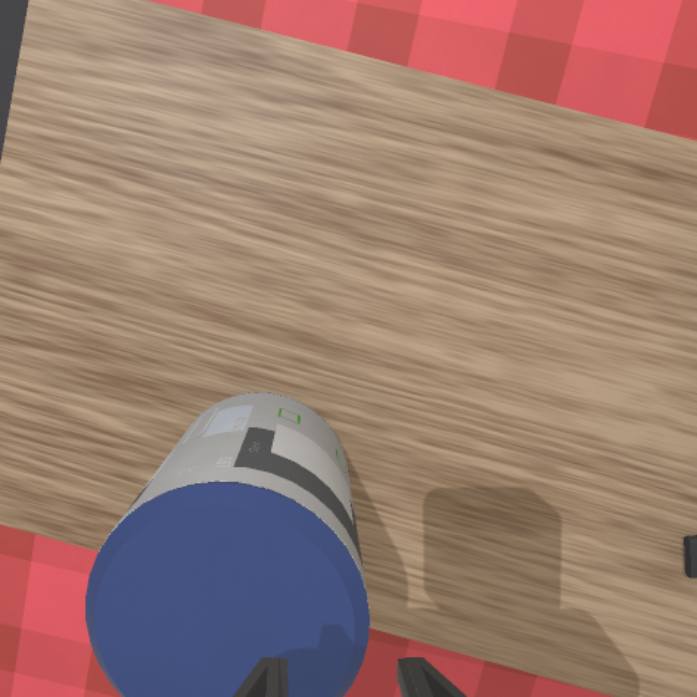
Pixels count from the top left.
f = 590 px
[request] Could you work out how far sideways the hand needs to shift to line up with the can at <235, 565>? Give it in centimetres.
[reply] 2.2 centimetres left, roughly.
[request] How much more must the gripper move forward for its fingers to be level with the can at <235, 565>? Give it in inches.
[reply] Still 1.8 inches.
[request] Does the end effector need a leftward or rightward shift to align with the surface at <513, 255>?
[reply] From what I can see, right.
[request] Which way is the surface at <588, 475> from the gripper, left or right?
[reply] Looks like right.
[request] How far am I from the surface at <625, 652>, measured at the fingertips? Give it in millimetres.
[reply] I'd put it at 226 millimetres.
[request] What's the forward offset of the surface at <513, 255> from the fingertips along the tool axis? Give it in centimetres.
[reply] That'd be 14.8 centimetres.
